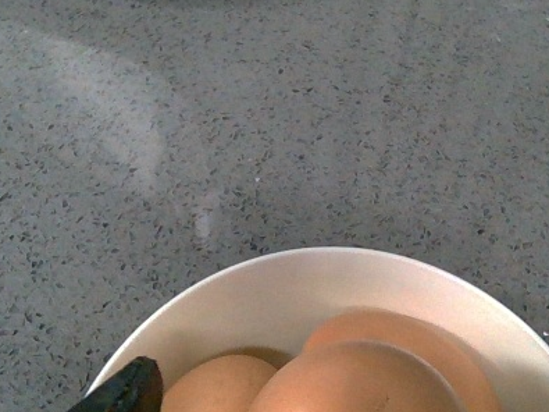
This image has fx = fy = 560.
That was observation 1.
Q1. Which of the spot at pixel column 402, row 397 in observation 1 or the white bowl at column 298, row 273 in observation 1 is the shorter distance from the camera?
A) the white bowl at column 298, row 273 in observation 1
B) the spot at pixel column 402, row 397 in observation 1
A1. B

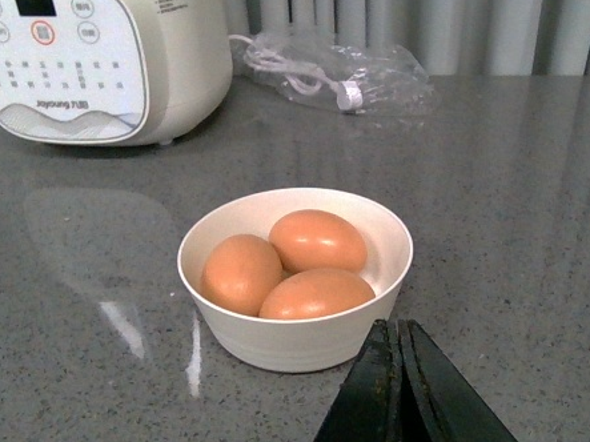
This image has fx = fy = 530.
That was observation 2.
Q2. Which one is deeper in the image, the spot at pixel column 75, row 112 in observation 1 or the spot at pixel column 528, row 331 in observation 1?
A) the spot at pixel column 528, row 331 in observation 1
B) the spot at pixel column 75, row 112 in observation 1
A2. B

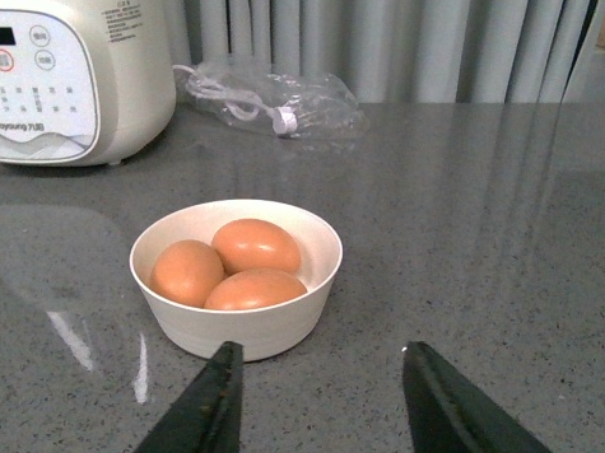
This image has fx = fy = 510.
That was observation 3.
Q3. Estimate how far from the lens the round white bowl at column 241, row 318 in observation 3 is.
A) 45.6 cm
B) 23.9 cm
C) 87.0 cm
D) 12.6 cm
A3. B

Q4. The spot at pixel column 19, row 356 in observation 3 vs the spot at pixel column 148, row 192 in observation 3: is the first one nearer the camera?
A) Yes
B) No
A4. A

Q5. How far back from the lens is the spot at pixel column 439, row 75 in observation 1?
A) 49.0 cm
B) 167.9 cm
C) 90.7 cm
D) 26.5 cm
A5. D

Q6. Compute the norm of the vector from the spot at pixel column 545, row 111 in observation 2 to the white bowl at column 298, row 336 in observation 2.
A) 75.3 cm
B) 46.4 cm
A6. B

